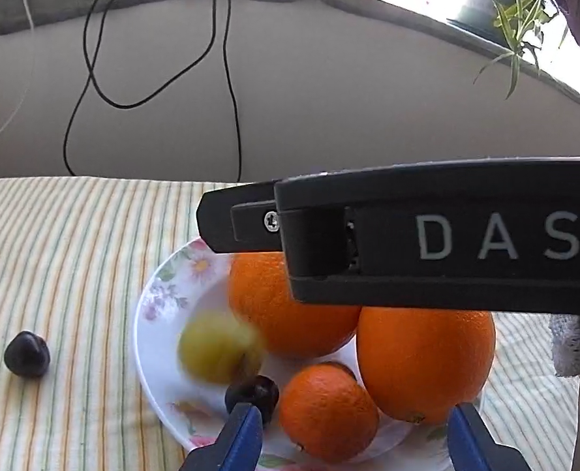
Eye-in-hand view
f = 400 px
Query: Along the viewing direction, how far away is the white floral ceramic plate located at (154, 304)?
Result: Approx. 18.7 cm
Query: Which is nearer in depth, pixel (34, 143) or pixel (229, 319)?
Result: Pixel (229, 319)
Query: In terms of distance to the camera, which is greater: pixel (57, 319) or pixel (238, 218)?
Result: Pixel (57, 319)
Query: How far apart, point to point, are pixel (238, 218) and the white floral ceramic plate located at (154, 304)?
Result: Approx. 9.8 cm
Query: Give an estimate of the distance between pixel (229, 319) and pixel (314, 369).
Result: Approx. 4.4 cm
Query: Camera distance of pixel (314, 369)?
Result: Approx. 16.2 cm
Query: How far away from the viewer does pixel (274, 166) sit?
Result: Approx. 57.3 cm
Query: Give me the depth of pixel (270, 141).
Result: Approx. 54.8 cm
